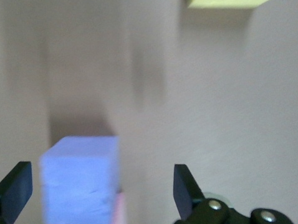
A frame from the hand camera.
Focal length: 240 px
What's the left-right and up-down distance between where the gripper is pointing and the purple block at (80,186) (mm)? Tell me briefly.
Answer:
Shift 20 millimeters left and 20 millimeters down.
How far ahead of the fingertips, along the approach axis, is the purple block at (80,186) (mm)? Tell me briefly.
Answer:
Still 24 millimeters.
